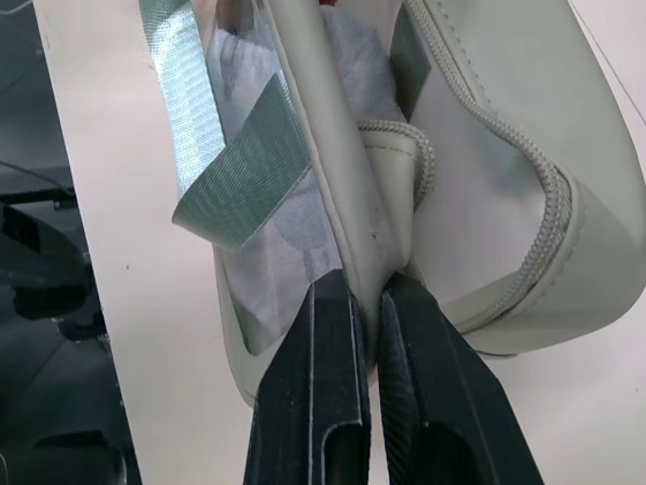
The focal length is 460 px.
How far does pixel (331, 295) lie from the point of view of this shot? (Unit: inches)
Roughly 3 in.
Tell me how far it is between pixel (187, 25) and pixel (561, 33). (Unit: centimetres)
Somewhere around 13 cm.
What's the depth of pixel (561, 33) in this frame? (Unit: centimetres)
The depth is 12 cm.
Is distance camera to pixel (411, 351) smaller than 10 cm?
Yes
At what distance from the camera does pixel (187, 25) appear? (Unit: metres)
Maybe 0.18 m.
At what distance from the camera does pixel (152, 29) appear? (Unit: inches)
It's roughly 7 in from the lens.
